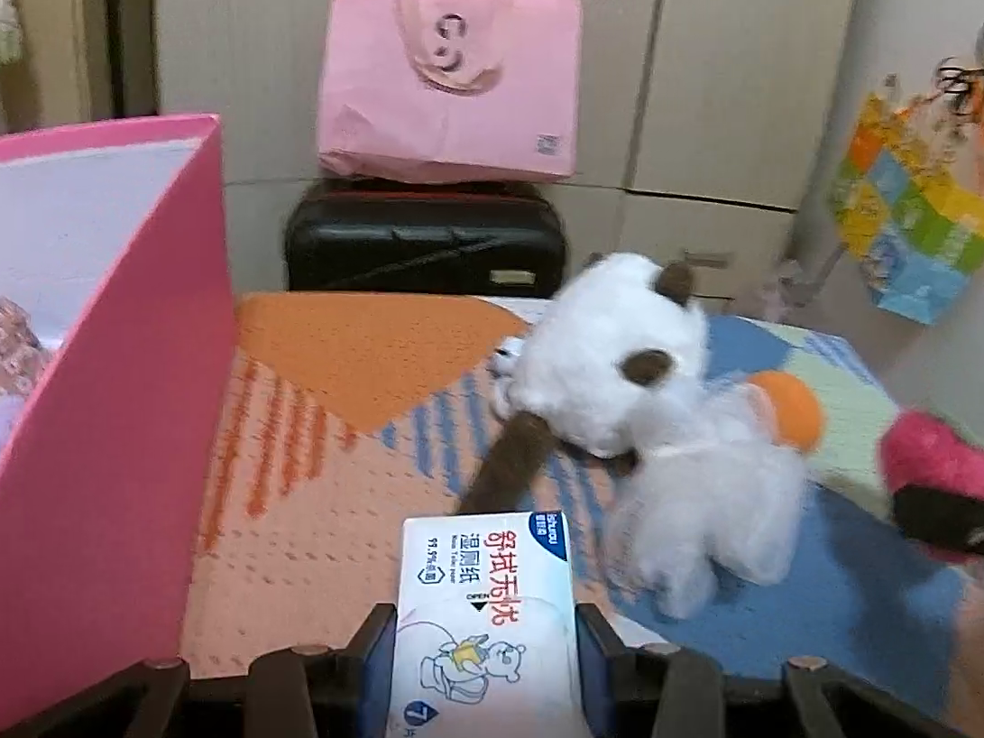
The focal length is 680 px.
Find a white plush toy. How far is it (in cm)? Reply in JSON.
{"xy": [629, 327], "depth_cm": 23.1}
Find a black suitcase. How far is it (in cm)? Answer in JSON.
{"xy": [354, 236], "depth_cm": 74.4}
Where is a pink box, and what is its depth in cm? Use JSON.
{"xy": [98, 228], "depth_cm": 24.8}
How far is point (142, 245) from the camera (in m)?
0.146
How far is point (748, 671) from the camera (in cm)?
19.5
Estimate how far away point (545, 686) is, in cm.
12.9
